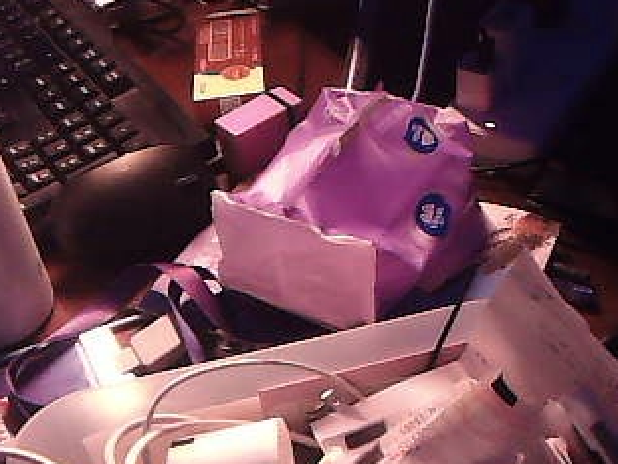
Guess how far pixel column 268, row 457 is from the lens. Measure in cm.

Approximately 35.8 cm

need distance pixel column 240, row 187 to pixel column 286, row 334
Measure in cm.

Approximately 14.7 cm

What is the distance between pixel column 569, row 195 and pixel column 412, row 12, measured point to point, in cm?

Approximately 22.5 cm

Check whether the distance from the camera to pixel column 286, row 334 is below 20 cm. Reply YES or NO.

NO

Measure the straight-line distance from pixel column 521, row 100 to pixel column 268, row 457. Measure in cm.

Approximately 34.7 cm

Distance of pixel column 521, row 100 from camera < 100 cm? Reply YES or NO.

YES

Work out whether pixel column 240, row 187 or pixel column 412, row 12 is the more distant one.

Pixel column 412, row 12

